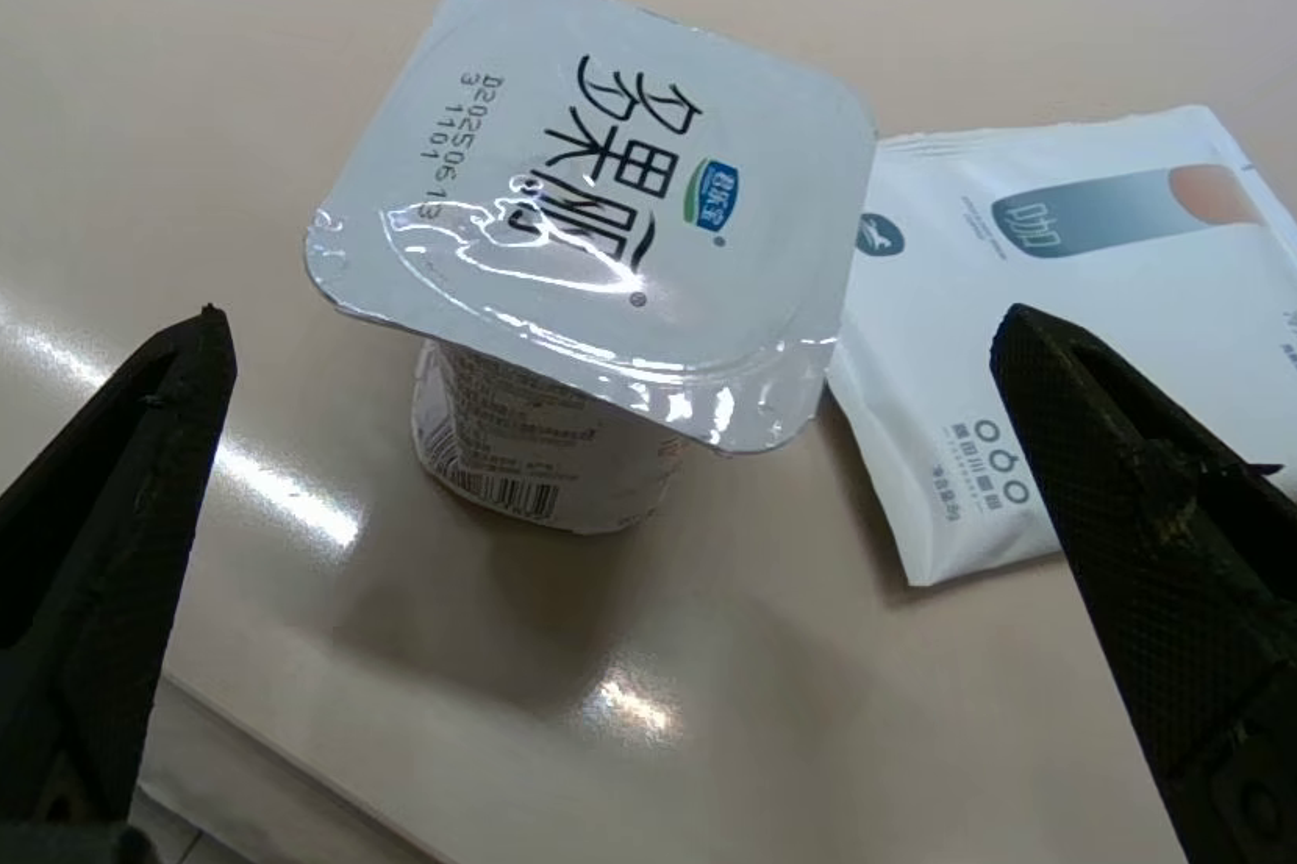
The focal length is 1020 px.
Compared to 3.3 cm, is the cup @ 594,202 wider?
Yes

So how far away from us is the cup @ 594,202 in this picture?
Roughly 12.0 cm from the viewpoint.

